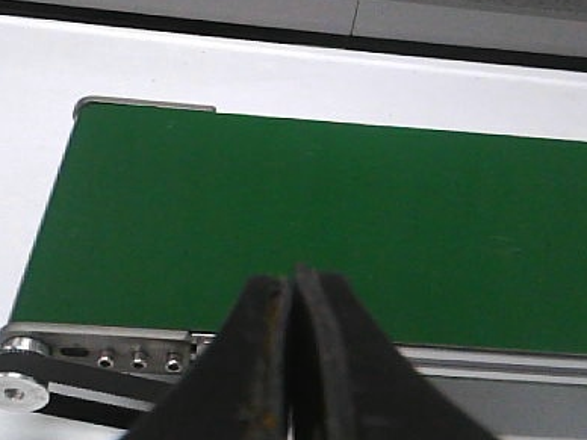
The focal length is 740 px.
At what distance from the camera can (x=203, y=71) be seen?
1.858 feet

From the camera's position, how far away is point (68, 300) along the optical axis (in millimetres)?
330

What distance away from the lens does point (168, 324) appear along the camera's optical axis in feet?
1.075

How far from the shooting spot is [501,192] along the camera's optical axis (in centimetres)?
40.9

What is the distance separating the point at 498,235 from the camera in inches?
15.24

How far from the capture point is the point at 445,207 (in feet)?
1.301

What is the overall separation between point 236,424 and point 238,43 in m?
0.548

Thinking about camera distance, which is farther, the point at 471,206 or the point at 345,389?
the point at 471,206

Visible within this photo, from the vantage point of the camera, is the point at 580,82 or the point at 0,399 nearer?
the point at 0,399

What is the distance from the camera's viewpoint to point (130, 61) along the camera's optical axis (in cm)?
56.5

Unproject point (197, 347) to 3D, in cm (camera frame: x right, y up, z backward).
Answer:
(-4.1, -5.4, -32.6)

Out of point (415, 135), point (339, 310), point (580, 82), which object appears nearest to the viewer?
point (339, 310)

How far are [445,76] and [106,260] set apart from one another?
1.160 ft

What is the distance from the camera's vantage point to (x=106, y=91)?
1.758 ft

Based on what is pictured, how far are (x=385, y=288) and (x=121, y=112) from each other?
0.180 m

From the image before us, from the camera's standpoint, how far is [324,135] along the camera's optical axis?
16.75 inches

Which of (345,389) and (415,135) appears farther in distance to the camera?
(415,135)

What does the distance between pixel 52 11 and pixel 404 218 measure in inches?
14.41

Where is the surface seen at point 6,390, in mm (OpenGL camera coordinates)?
(-115, -68, -307)

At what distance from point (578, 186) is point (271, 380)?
37.3 cm

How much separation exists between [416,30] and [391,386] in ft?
1.803

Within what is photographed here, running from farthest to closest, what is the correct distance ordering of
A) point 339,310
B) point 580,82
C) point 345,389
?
point 580,82
point 339,310
point 345,389

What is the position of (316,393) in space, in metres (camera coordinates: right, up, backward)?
(0.003, -0.022, -0.097)
